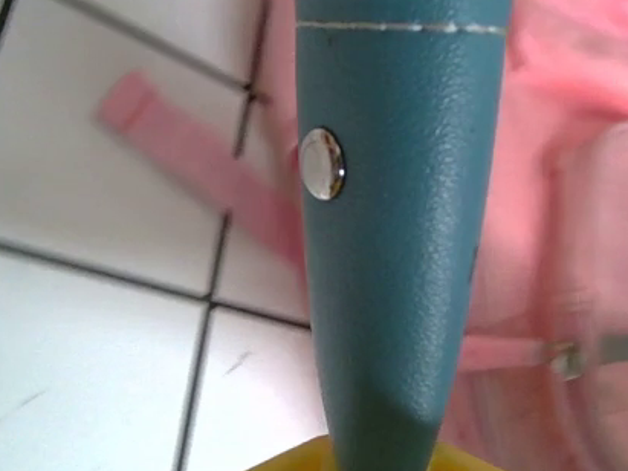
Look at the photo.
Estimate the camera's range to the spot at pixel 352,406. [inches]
2.5 in
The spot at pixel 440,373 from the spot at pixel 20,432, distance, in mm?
184 mm
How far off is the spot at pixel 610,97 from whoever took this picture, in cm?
24.7 cm
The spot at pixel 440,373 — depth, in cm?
6.2 cm
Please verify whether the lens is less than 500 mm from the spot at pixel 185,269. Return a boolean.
true
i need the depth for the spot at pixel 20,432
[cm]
20.2 cm
